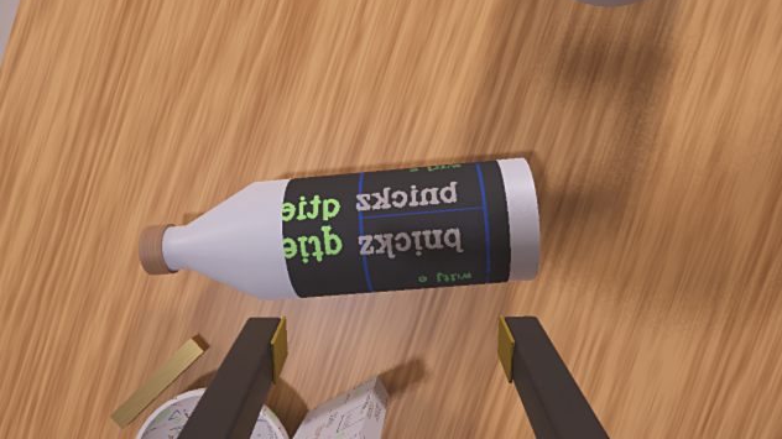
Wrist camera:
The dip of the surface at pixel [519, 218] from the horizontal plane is 4 deg.
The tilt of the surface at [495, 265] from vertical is 51 deg.
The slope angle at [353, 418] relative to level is 90 deg.
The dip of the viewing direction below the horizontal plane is 86 deg.
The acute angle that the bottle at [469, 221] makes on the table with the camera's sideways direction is 5 deg.
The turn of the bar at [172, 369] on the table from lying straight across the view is 44 deg.
